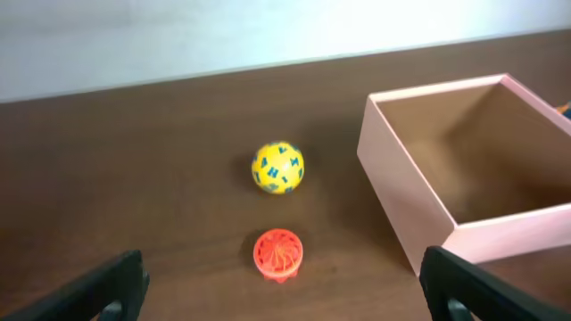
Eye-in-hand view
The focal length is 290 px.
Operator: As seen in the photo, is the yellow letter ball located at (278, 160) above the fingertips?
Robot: yes
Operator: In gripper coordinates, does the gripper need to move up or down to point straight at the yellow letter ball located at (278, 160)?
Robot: down
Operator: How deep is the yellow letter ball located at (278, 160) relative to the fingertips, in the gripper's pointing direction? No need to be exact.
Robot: 9 inches
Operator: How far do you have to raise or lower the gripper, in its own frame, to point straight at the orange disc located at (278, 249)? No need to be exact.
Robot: down 6 inches
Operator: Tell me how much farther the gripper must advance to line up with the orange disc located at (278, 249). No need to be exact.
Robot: 6 inches
